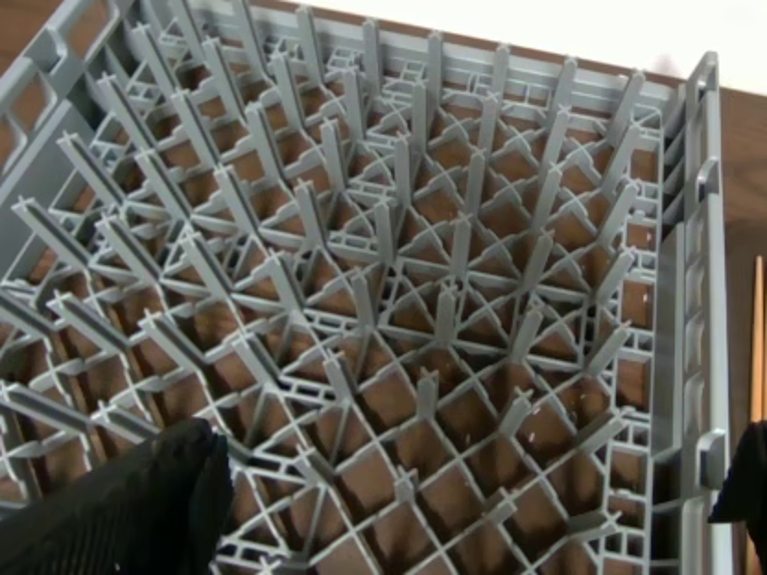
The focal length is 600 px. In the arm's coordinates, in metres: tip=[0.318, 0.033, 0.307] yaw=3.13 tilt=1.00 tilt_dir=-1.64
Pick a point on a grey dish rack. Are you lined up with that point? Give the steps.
Grey dish rack: pixel (334, 234)
Where the gripper would land if it went straight down: (422, 562)
Gap right in the image ≈ -0.079 m
Gap up in the image ≈ 0.220 m
Image right, in the arm's axes = (cos(yaw), sin(yaw)) = (cos(3.13), sin(3.13)) = (-1.000, 0.012)
Image up, in the arm's axes = (-sin(yaw), cos(yaw)) = (-0.012, -1.000)
Move = gap right × image right + gap up × image up = -0.079 × (-1.000, 0.012) + 0.220 × (-0.012, -1.000) = (0.076, -0.221) m
Goal = tip + move = (0.318, 0.033) + (0.076, -0.221) = (0.394, -0.188) m
Length of the move = √(0.076² + (-0.221)²) = 0.234 m
Lined up (within 0.02 m)? 0.234 ≥ 0.02, so no
